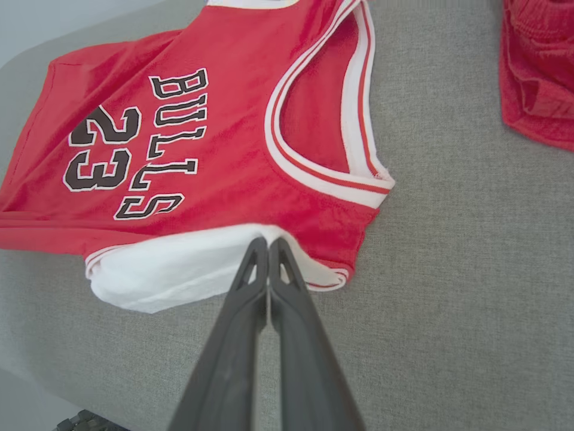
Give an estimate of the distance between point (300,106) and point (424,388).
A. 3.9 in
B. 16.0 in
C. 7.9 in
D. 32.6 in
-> C
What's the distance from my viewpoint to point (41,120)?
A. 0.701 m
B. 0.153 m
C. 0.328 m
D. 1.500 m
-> C
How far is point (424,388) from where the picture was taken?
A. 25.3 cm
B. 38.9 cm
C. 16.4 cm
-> C
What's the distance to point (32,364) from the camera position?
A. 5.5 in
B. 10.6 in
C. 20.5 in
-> B
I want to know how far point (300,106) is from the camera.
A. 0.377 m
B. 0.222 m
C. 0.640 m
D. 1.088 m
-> B
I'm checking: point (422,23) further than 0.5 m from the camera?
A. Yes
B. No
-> B
